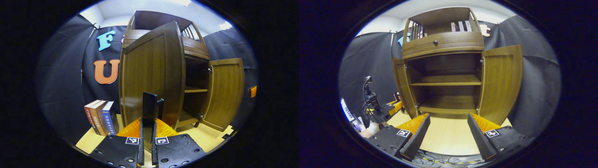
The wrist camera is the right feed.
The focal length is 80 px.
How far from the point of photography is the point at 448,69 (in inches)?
31.99

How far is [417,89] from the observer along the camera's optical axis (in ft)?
2.19

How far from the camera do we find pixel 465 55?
72.2 centimetres

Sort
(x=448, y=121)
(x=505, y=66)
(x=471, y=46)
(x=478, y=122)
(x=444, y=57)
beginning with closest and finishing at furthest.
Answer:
1. (x=478, y=122)
2. (x=505, y=66)
3. (x=471, y=46)
4. (x=448, y=121)
5. (x=444, y=57)

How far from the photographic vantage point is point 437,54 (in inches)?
16.61

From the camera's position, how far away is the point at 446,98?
2.709 ft

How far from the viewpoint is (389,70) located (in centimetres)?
81.0

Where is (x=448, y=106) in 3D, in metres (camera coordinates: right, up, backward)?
(-0.008, -0.223, -0.683)

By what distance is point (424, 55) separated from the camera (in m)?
0.43

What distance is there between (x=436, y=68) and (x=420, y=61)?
0.673 ft

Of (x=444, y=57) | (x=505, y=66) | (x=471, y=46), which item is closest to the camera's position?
(x=505, y=66)

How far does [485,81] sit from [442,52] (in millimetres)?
326

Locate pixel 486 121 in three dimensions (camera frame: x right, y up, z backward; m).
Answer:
(0.064, -0.068, -0.101)

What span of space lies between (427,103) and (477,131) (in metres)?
0.74

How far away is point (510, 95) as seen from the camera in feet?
0.61

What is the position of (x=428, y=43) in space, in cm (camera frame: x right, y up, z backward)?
(-13.0, 31.1, -39.4)

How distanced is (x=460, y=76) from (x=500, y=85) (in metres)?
0.42

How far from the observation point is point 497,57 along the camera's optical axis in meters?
0.24

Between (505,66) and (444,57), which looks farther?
(444,57)

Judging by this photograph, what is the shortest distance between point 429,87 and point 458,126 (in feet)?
2.04

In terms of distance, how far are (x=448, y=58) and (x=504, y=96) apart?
0.70 m

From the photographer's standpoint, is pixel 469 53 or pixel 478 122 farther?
pixel 469 53

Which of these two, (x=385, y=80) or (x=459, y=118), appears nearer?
(x=459, y=118)
